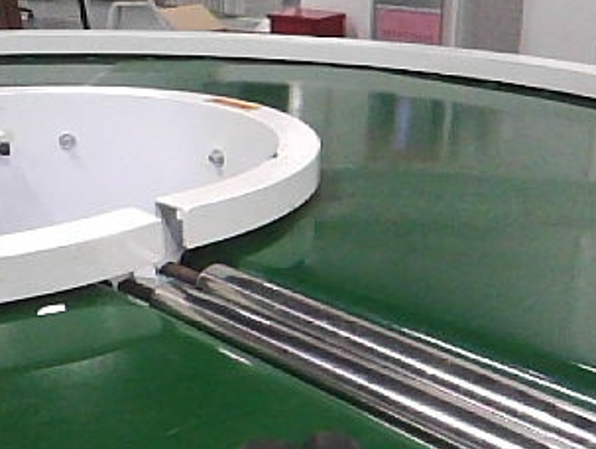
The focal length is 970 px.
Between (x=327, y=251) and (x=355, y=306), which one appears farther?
(x=327, y=251)

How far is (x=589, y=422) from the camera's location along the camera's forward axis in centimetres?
50.0

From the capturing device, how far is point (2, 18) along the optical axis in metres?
2.07

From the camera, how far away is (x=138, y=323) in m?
0.61

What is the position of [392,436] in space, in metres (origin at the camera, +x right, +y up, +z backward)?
(0.048, -0.107, -0.487)

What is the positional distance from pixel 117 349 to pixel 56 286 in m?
0.09

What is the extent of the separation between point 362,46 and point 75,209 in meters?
0.64

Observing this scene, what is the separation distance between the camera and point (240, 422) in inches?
19.60

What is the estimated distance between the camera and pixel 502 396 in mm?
527

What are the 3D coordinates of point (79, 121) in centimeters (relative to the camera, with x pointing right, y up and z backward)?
(-25.7, 12.2, -115.1)

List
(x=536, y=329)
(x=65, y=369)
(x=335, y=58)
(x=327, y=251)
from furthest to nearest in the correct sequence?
(x=335, y=58) > (x=327, y=251) > (x=536, y=329) > (x=65, y=369)

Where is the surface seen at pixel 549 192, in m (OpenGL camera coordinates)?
(0.233, 0.030, -0.907)

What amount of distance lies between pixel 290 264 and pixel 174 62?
0.99 metres

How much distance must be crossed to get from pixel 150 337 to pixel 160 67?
1.05 metres

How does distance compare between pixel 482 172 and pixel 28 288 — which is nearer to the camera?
pixel 28 288

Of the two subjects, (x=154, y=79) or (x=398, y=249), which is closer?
(x=398, y=249)

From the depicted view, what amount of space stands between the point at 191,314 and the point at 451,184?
38.5 cm

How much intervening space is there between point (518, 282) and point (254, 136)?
15.58 inches

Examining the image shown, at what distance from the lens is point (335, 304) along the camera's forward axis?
65.6cm

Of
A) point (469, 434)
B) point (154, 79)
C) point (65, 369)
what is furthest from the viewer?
point (154, 79)

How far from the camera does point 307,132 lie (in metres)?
0.94

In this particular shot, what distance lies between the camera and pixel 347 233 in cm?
79.6

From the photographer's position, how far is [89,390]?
0.53 m
